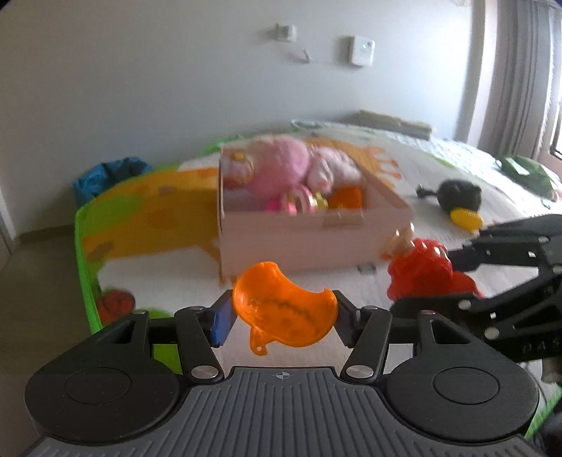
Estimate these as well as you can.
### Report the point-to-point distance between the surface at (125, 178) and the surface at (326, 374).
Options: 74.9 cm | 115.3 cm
115.3 cm

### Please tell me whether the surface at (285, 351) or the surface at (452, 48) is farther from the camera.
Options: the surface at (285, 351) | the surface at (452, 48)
the surface at (452, 48)

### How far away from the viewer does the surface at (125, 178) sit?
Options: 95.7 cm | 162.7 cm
95.7 cm

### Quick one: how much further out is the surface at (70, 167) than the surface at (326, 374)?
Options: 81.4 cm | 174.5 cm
81.4 cm

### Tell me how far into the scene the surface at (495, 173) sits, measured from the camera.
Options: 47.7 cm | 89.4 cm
89.4 cm

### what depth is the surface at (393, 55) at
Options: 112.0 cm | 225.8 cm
112.0 cm

